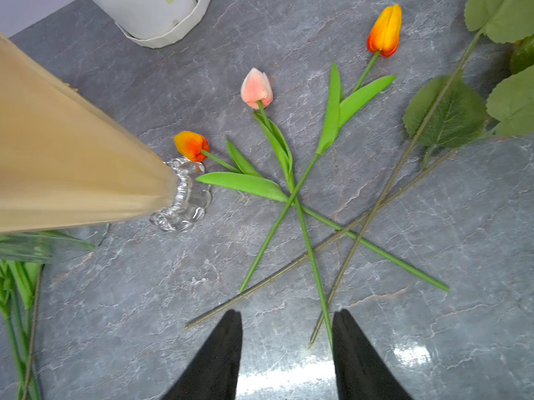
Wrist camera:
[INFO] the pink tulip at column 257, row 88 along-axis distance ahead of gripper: 22.6 cm
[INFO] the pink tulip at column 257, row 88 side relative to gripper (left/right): left
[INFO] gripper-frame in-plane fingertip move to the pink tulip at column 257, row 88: left 3.4 cm; up 7.1 cm
